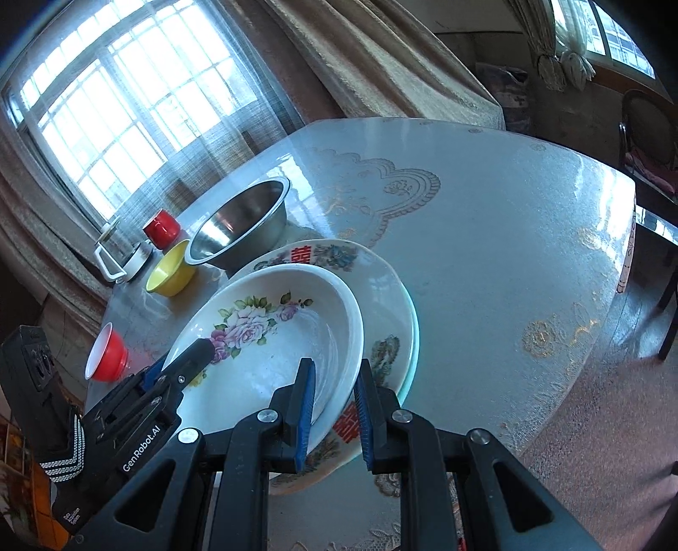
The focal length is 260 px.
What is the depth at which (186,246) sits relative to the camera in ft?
1.306

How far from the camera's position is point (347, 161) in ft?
1.335

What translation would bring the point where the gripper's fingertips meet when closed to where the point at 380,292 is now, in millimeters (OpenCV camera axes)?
(28, -38, 29)

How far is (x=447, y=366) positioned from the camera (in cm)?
15.1

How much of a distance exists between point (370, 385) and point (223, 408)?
0.105 metres

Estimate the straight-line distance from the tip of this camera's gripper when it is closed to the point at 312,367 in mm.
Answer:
22

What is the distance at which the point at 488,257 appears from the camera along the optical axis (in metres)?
0.185

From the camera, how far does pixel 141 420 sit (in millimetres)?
96

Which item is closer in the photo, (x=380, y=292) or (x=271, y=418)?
(x=271, y=418)

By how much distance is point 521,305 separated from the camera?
14.9 cm

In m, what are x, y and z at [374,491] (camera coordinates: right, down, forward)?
(0.024, 0.115, 0.120)

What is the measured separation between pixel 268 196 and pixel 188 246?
13.7cm

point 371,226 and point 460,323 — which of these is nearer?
point 460,323

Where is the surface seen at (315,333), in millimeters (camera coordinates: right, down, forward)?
(-11, 22, 151)

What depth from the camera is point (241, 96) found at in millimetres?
831

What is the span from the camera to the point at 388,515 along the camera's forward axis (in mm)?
107

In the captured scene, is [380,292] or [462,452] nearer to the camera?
[462,452]

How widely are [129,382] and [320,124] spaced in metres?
0.848

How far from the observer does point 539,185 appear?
203 mm

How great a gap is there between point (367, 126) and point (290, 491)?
25.70 inches

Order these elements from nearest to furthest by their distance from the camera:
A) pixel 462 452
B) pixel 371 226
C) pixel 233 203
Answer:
pixel 462 452, pixel 371 226, pixel 233 203

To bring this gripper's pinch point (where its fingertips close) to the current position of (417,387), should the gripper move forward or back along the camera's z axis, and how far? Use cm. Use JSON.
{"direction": "forward", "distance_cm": 2.2}

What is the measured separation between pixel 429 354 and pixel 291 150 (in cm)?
64.9

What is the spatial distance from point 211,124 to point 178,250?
2.574ft

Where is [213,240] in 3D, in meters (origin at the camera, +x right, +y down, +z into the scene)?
(-0.179, -0.083, 0.354)

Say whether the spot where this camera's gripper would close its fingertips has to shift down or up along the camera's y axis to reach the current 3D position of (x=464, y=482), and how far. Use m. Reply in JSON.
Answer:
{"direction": "down", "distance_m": 0.018}

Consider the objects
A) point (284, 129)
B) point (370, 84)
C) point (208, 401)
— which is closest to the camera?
point (208, 401)
